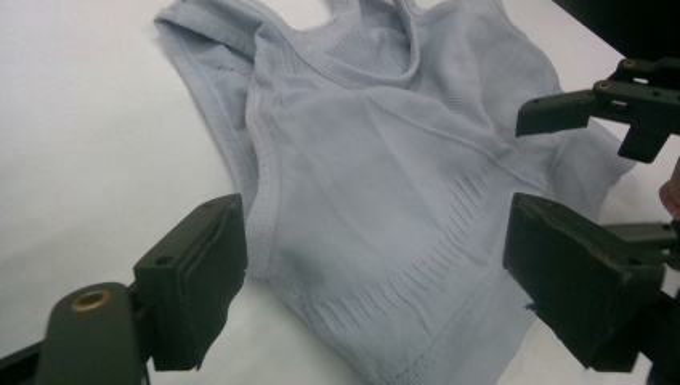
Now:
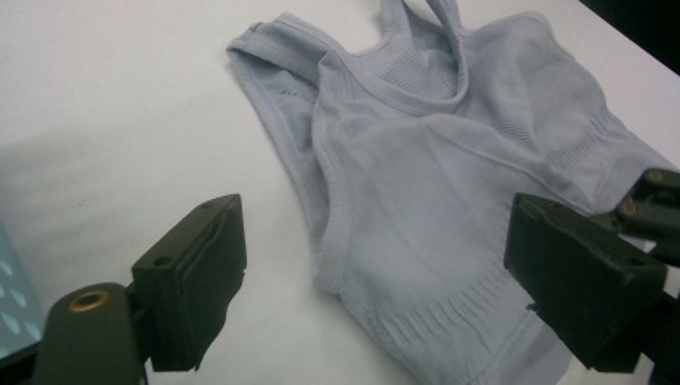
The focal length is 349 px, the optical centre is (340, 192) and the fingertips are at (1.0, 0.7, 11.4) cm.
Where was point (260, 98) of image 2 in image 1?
[193, 74]
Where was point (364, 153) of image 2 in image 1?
[298, 126]
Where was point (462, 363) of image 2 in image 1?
[401, 348]
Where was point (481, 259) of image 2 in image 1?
[427, 237]
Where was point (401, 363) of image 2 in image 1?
[337, 351]
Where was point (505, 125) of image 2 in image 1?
[454, 100]
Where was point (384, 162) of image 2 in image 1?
[320, 136]
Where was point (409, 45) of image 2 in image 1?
[358, 21]
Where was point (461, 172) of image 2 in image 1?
[405, 147]
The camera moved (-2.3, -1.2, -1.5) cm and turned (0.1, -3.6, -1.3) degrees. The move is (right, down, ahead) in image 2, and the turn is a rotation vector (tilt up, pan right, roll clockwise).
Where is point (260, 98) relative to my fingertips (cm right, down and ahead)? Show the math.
In image 1: (193, 74)
Lens distortion: small
Corrected for the turn = (193, 74) rotated by (-0.1, 3.6, 1.3) degrees = (221, 74)
Parallax in x = 221 - 260 = -39 px
Pixels from centre = 221 - 340 = -119 px
Depth = (focal length · move right - pixels from centre · move ahead) / parallax = (349 · (-2.3) - (-119) · (-1.5)) / (-39) = (-802.7 - 178.5) / (-39) = -981.2 / (-39) = 25.2 cm
Right of the camera = (x - centre x) · depth / focal length = (260 - 340) · 25.2 / 349 = -5.8 cm
Down from the camera = (y - centre y) · depth / focal length = (98 - 192) · 25.2 / 349 = -6.8 cm
From the fingertips = (right, down, depth) - fingertips = (-5.8, -6.8, 25.2) - (1.0, 0.7, 11.4) = (-6.8, -7.5, 13.8) cm
Would closing now pinch that exact spot? no
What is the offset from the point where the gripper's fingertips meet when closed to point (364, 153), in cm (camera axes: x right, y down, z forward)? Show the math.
In image 1: (298, 126)
Lens distortion: small
Corrected for the turn = (298, 126) rotated by (-0.1, 3.6, 1.3) degrees = (322, 126)
Parallax in x = 322 - 364 = -42 px
Pixels from centre = 322 - 340 = -18 px
Depth = (focal length · move right - pixels from centre · move ahead) / parallax = (349 · (-2.3) - (-18) · (-1.5)) / (-42) = (-802.7 - 27) / (-42) = -829.7 / (-42) = 19.8 cm
Right of the camera = (x - centre x) · depth / focal length = (364 - 340) · 19.8 / 349 = 1.4 cm
Down from the camera = (y - centre y) · depth / focal length = (153 - 192) · 19.8 / 349 = -2.2 cm
From the fingertips = (right, down, depth) - fingertips = (1.4, -2.2, 19.8) - (1.0, 0.7, 11.4) = (0.4, -2.9, 8.4) cm
Would closing now pinch that exact spot? no
